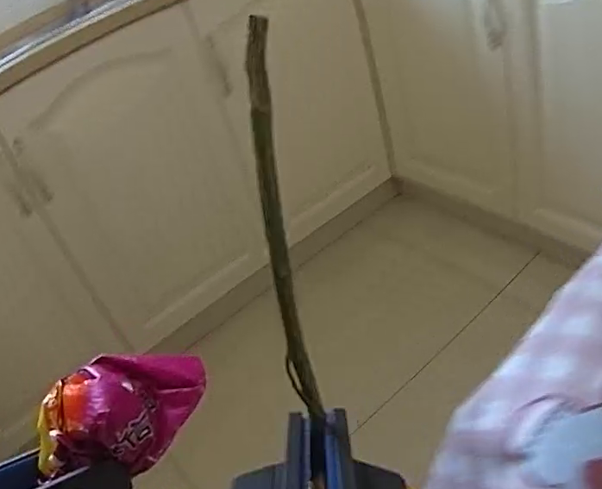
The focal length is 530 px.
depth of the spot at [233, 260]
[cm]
Around 127.5 centimetres

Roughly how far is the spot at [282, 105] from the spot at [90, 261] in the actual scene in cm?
Around 55.0 centimetres

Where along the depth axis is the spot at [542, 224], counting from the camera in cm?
Around 116.9 centimetres

